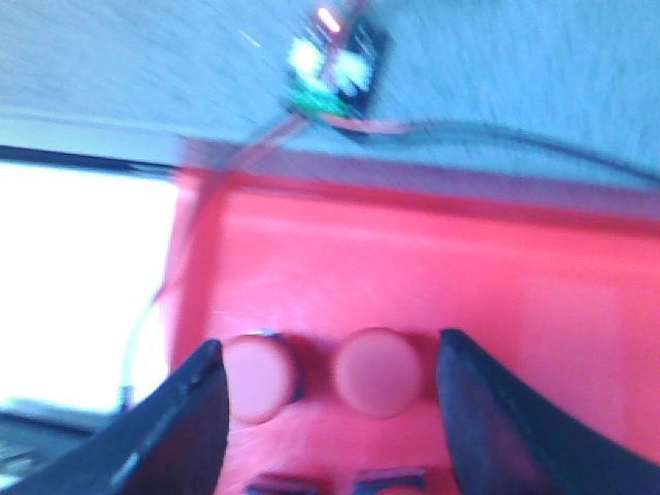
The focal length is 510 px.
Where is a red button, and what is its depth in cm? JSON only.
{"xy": [376, 366], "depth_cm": 21.7}
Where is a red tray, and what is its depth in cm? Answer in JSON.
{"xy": [315, 260], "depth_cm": 30.3}
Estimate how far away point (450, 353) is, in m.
0.103
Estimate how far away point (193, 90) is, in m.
0.224
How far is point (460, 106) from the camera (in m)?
0.219
